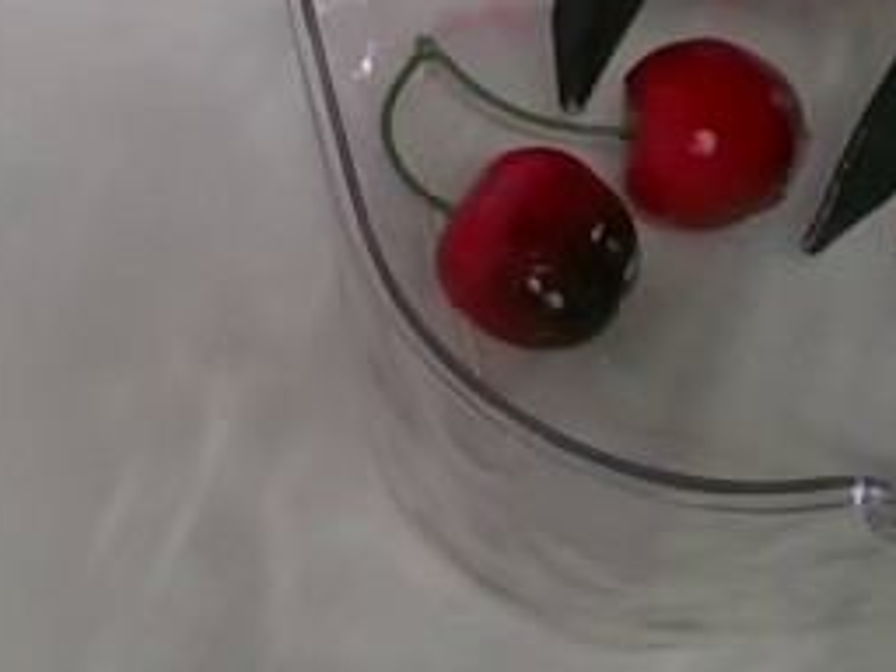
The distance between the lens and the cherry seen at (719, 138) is 21.3 cm.
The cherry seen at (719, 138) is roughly 2.7 cm across.
